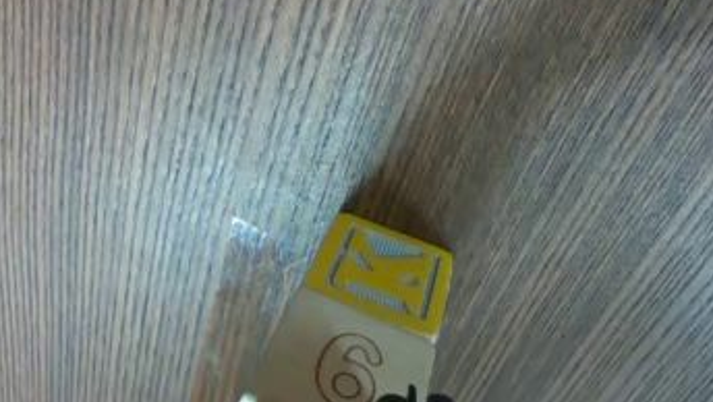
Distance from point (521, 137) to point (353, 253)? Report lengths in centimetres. 4.4 centimetres
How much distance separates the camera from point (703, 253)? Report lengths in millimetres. 144 millimetres
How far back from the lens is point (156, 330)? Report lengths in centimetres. 20.2 centimetres
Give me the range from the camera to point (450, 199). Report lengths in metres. 0.153 metres
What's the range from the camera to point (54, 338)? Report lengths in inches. 8.5 inches
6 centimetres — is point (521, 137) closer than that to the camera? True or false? false
